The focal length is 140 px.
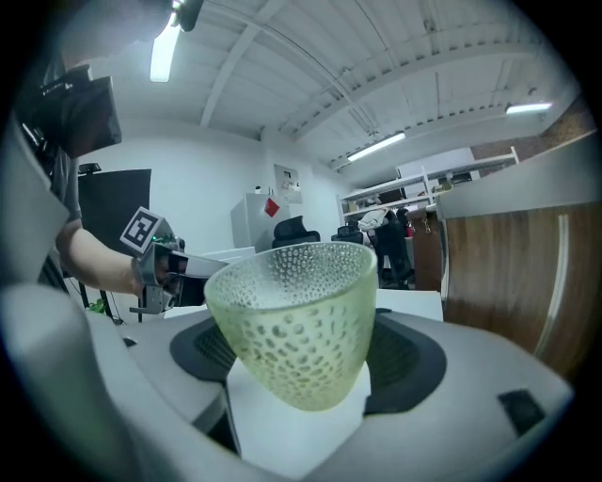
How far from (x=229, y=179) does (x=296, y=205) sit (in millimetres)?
1041

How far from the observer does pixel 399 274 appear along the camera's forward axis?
4.641 ft

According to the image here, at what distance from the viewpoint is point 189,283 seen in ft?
0.644

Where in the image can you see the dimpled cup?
(292,320)

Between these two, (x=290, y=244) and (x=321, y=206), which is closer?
(x=290, y=244)

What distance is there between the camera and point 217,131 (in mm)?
1566

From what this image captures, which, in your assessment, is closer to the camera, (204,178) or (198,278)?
(198,278)

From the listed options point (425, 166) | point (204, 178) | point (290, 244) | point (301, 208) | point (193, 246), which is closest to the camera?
point (290, 244)

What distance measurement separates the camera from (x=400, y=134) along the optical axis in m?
1.740

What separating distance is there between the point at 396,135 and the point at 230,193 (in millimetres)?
2757

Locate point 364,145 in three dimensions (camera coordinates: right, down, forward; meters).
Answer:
(1.449, -2.163, 2.779)

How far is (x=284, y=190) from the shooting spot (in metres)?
2.032

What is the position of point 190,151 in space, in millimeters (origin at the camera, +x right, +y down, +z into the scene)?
(-1402, -1100, 1331)

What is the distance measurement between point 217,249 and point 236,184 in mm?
879

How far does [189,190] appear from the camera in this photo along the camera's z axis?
1.345 meters

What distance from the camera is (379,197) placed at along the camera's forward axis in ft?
13.851

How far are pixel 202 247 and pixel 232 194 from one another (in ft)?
2.512

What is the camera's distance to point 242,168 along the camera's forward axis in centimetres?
180.5
